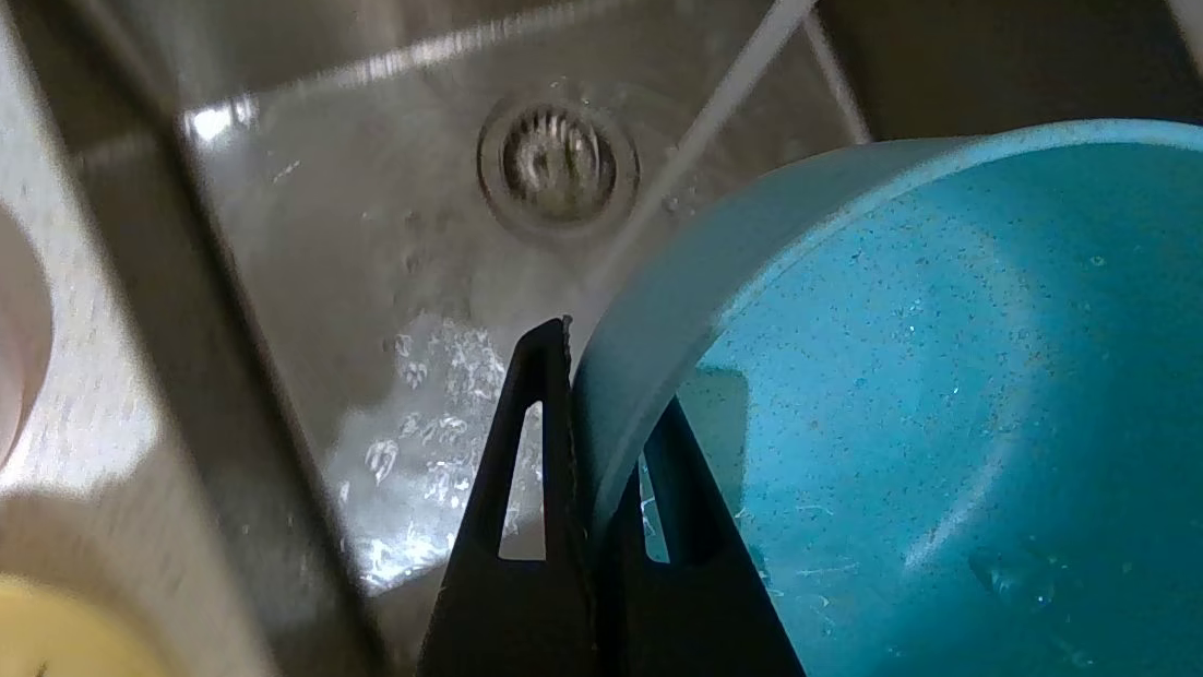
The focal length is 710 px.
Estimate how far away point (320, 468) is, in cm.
44.3
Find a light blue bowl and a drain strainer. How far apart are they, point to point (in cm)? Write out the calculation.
Light blue bowl: pixel (914, 323), depth ~ 14.4 cm
Drain strainer: pixel (555, 159), depth ~ 49.7 cm
Difference across the image ~ 15.3 cm
Depth difference = 49.7 - 14.4 = 35.3 cm
Distance = sqrt(difference across the image**2 + depth difference**2) = sqrt(15.3**2 + 35.3**2) = 38.5 cm
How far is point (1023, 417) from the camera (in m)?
0.150
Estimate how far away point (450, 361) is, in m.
0.468
